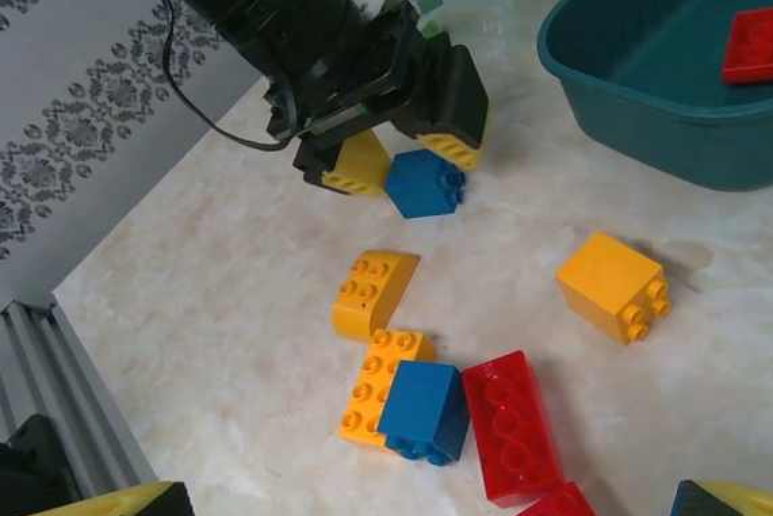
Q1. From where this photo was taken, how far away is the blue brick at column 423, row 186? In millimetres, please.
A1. 336 millimetres, roughly.

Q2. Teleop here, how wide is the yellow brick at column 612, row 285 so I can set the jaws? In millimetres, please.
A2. The yellow brick at column 612, row 285: about 49 millimetres.

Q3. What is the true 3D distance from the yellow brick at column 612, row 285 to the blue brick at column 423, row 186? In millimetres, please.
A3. Close to 146 millimetres.

